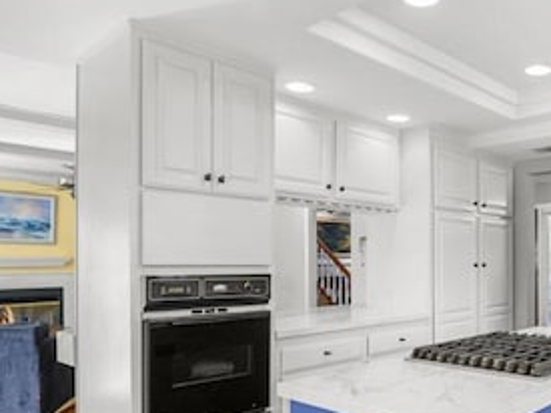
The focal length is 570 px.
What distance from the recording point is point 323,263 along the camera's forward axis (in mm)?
3800

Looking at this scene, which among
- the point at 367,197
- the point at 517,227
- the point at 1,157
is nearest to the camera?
the point at 367,197

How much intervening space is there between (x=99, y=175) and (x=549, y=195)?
11.2 ft

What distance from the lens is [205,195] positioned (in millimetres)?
2801

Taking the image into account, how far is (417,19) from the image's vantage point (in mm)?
2724

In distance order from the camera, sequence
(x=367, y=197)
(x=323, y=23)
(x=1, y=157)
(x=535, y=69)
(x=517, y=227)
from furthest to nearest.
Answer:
(x=1, y=157) → (x=517, y=227) → (x=367, y=197) → (x=535, y=69) → (x=323, y=23)

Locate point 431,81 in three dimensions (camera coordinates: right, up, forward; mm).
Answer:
(862, 680, 3119)

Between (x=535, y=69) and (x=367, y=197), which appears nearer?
(x=535, y=69)

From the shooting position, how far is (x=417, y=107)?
3531mm

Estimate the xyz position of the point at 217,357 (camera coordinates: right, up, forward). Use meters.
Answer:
(-0.25, -0.71, 2.75)

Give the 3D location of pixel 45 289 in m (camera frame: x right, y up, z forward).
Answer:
(-2.82, -1.12, 8.19)

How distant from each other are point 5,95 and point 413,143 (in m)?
2.63

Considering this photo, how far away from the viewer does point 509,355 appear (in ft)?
5.73

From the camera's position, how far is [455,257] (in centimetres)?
400

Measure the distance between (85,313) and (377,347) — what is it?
60.8 inches

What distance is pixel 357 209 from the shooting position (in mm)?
3913

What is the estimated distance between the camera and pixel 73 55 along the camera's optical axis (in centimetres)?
316

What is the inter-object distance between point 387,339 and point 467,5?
75.1 inches

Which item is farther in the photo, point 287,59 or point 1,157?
point 1,157

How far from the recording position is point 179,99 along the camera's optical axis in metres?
2.76

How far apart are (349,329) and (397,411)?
189cm

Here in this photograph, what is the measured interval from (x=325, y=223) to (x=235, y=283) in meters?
1.15

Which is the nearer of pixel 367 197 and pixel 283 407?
pixel 283 407
